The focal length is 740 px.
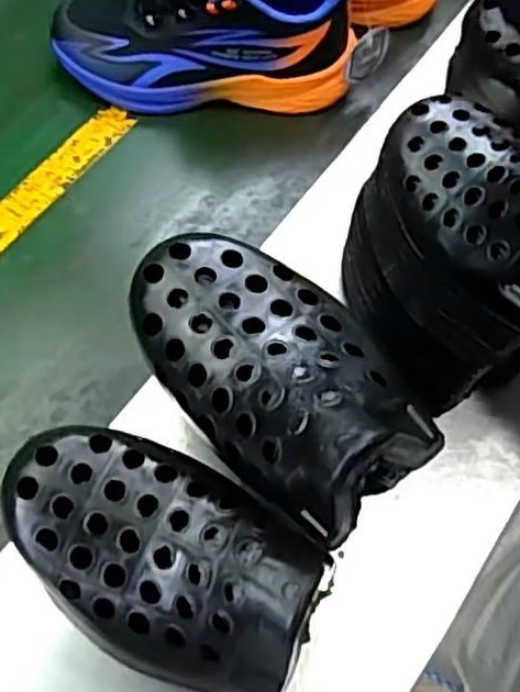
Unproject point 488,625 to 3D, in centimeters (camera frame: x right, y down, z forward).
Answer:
(23.0, 28.3, 76.9)

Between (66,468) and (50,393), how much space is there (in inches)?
8.13

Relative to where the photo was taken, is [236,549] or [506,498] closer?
[236,549]

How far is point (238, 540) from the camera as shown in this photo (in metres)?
0.295

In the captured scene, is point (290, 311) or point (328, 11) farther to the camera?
point (328, 11)

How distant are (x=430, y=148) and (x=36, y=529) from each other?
0.278 m

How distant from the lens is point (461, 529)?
0.467 meters

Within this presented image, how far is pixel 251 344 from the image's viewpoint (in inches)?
12.01

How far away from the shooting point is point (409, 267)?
0.424 m

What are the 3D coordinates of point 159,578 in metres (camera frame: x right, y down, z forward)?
(-0.041, 0.095, 0.302)

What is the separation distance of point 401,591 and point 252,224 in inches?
11.26

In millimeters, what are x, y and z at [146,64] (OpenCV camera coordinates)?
(-91, -226, 591)

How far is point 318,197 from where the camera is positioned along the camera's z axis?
1.877 feet

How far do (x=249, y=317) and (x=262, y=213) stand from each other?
283 mm

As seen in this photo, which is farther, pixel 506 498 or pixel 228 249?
pixel 506 498

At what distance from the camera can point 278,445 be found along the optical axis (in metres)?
0.281

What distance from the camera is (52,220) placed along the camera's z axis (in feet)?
1.867

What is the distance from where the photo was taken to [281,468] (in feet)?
0.924

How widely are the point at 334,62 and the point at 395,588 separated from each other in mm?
397

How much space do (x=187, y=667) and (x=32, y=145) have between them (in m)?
0.443

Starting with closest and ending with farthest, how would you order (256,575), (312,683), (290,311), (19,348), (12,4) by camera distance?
1. (256,575)
2. (290,311)
3. (312,683)
4. (19,348)
5. (12,4)

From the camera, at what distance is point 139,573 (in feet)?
1.004

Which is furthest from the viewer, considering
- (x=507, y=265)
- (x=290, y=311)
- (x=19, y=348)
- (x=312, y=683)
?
(x=19, y=348)
